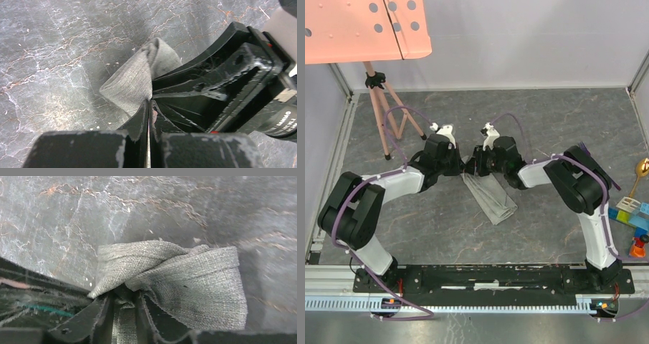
| line length the point at (147, 305) to the napkin at pixel (187, 279) | 33 millimetres |
| distance between the point at (230, 239) and the point at (151, 324) | 75 millimetres |
| distance the point at (115, 236) to the point at (0, 192) | 290 millimetres |
| depth of the napkin at pixel (187, 279) | 128 millimetres |
| camera depth of the point at (230, 239) | 131 millimetres |
| the point at (0, 192) distance from viewpoint | 346 millimetres |
| Euclidean distance the point at (117, 329) to the point at (88, 264) | 67 millimetres |
| sensor-to-point at (88, 264) distance | 196 millimetres |
